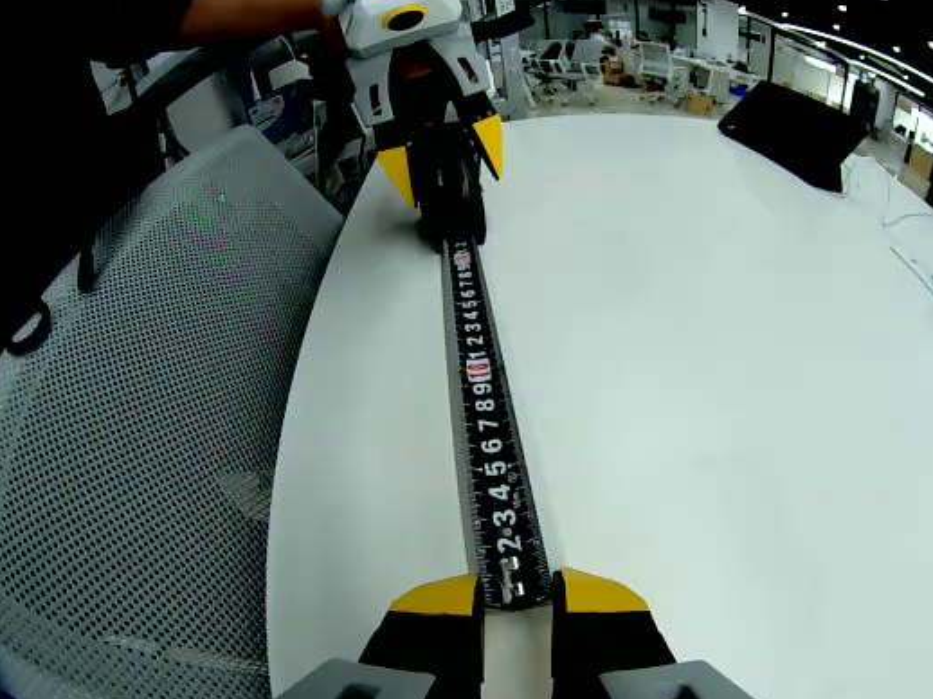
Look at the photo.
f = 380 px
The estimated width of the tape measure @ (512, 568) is 25mm.
